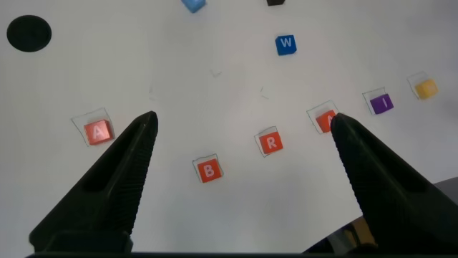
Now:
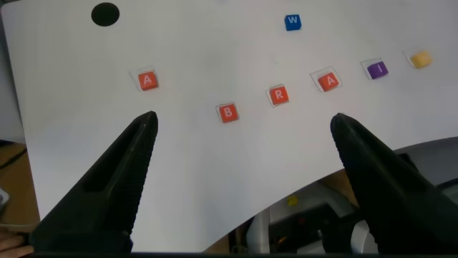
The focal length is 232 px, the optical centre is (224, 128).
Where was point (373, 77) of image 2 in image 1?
[376, 112]
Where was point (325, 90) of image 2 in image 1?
[324, 131]
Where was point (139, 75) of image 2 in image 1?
[86, 126]
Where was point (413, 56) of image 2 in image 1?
[418, 85]
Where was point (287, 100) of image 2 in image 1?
[281, 148]
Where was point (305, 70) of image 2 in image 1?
[301, 107]
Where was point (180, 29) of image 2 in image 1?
[141, 56]
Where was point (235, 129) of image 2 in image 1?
[219, 189]
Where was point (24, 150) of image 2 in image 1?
out of view
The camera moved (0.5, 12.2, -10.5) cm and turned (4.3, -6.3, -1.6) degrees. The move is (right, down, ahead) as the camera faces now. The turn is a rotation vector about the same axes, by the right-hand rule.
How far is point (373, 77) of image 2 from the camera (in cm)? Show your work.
In image 1: (376, 112)
Lens distortion: small
Without the rotation = (376, 112) rotated by (-4.3, 6.3, 1.6) degrees = (415, 134)
Shift in y = 134 - 77 = 57 px
Pixels from centre = 134 - 128 = 6 px
Depth = (focal length * move down - pixels from centre * move ahead) / shift = (232 * 12.2 - 6 * (-10.5)) / 57 = (2830.4 - (-63)) / 57 = 2893.4 / 57 = 50.8 cm
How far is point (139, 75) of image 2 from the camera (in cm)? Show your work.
In image 1: (86, 126)
Lens distortion: small
Without the rotation = (86, 126) rotated by (-4.3, 6.3, 1.6) degrees = (118, 140)
Shift in y = 140 - 75 = 65 px
Pixels from centre = 140 - 128 = 12 px
Depth = (focal length * move down - pixels from centre * move ahead) / shift = (232 * 12.2 - 12 * (-10.5)) / 65 = (2830.4 - (-126)) / 65 = 2956.4 / 65 = 45.5 cm
